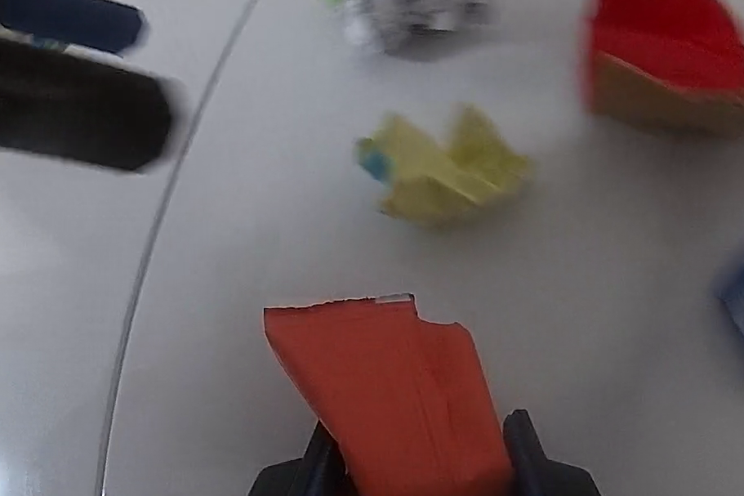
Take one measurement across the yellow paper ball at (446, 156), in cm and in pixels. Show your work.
Real size ≈ 4.2 cm
Endpoints: (385, 187), (498, 132)
Size in pixels = √((498 − 385)² + (187 − 132)²) = 126 px
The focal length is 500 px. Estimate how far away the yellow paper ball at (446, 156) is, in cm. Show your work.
Depth = focal length × real size / size in pixels = 500 × 4.2 / 126 = 16.7 cm
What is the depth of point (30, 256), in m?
0.200
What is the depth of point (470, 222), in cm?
16.8
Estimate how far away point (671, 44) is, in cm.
16.8
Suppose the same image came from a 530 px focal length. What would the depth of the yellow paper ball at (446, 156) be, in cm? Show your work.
Depth = focal length × real size / size in pixels = 530 × 4.2 / 126 = 17.7 cm
